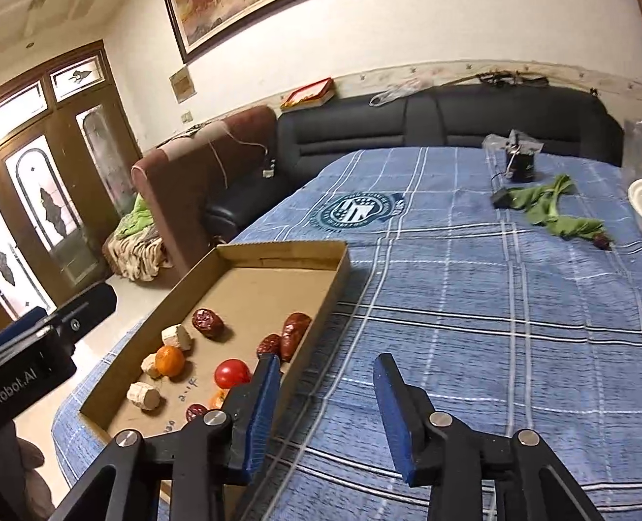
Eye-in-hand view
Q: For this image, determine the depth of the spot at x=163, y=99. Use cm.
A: 231 cm
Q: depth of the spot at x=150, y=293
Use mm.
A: 2075 mm
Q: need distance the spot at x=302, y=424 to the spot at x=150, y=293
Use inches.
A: 90 in
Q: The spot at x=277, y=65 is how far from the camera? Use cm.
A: 163 cm
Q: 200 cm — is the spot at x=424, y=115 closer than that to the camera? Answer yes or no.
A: Yes
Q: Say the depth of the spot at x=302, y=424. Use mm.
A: 205 mm
